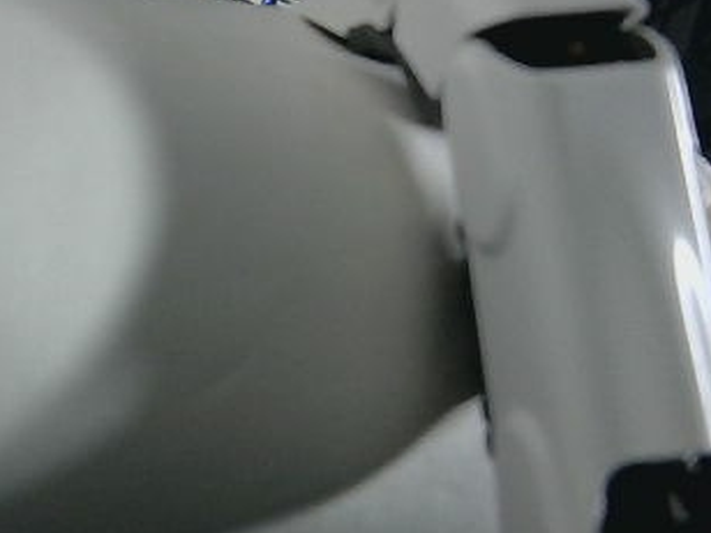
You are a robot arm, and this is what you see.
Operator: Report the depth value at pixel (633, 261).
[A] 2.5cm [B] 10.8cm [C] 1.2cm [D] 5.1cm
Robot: B
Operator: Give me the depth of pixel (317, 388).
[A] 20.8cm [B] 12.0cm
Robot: B
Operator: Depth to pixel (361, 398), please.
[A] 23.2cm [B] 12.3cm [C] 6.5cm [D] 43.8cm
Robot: B
